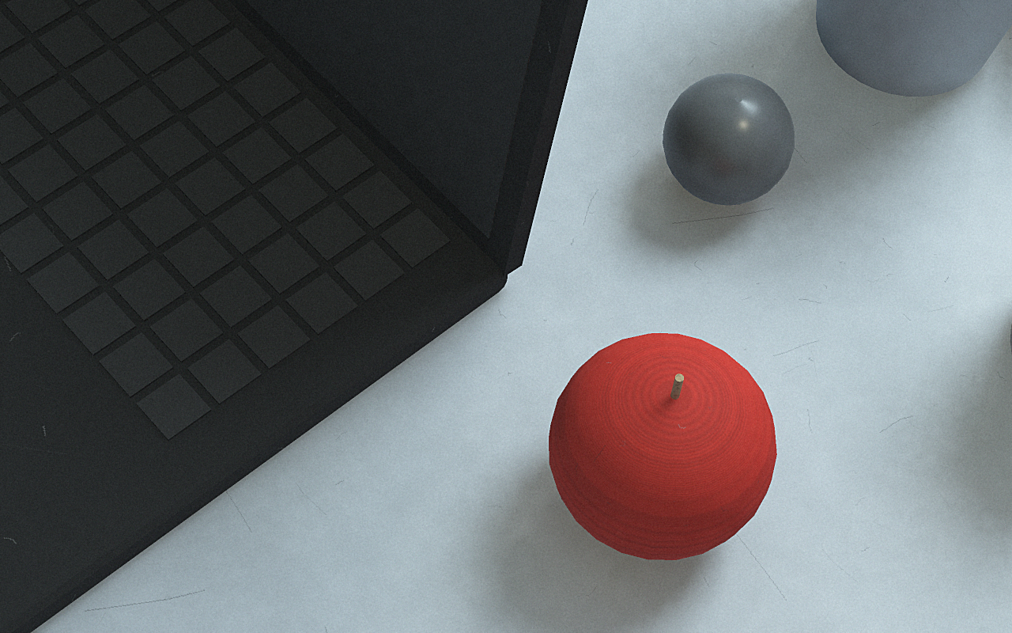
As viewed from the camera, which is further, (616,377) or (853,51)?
(853,51)

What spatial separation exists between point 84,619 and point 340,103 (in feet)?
0.62

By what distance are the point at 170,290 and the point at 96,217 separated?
0.121ft

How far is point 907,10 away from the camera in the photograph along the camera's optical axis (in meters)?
0.66

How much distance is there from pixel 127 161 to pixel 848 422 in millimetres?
245

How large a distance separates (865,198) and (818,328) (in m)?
0.06

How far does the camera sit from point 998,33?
0.68 metres

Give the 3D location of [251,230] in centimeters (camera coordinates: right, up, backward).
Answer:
(-8.1, 2.7, -64.7)

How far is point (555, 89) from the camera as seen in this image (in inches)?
22.77

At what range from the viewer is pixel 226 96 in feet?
2.21

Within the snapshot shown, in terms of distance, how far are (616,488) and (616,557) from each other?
4.8 cm

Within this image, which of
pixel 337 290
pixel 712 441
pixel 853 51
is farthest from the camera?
pixel 853 51

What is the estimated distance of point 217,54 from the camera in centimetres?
68.2

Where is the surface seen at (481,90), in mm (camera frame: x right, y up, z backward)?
(-7, 67, -601)

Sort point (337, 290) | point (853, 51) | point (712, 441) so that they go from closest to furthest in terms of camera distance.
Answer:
point (712, 441) < point (337, 290) < point (853, 51)

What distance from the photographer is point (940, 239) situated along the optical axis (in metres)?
0.68

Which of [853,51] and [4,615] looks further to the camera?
[853,51]

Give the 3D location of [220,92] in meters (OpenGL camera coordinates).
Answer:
(-0.094, 0.074, -0.675)

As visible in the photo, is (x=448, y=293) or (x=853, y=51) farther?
(x=853, y=51)

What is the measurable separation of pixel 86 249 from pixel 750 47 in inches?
9.46

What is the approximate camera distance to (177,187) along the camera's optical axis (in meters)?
0.66

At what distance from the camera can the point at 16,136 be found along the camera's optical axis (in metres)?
0.66

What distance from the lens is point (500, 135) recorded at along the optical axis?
0.60m
